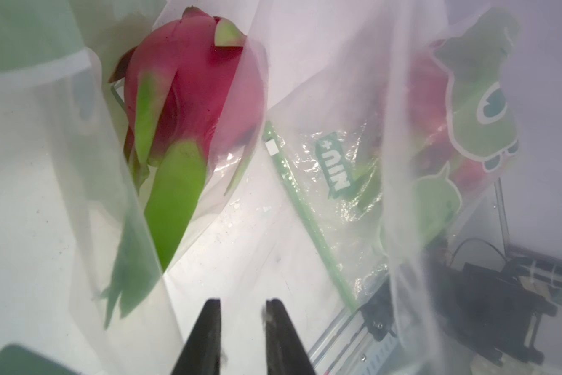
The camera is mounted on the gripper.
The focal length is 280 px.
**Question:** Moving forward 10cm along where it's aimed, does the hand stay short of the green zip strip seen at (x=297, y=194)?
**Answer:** Yes

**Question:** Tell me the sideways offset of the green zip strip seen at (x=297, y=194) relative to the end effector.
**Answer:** Looks like 5.4cm right.

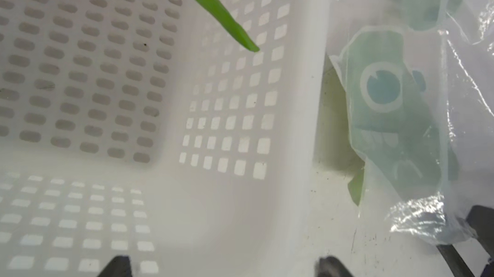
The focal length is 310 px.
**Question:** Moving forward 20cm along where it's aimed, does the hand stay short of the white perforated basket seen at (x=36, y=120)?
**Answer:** No

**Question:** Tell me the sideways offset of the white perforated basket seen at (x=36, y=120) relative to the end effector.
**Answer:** Looks like 11.2cm left.

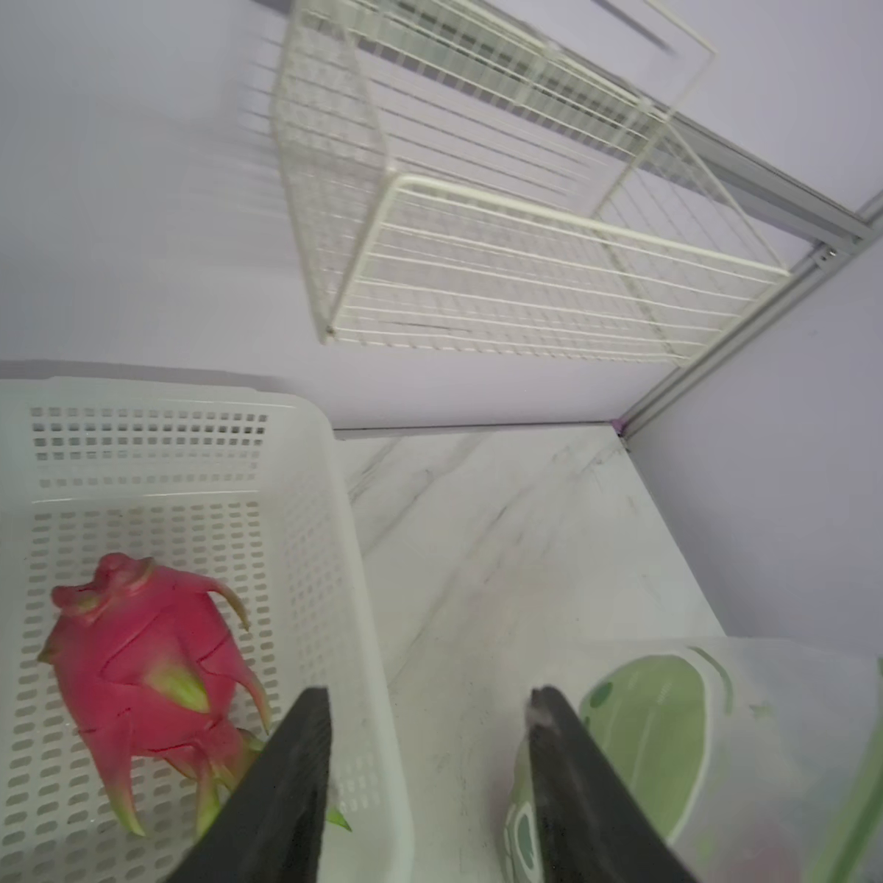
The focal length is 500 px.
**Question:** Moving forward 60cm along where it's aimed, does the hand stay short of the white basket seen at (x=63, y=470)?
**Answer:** No

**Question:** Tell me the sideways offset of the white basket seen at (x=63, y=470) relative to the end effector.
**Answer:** Looks like 29.6cm left.

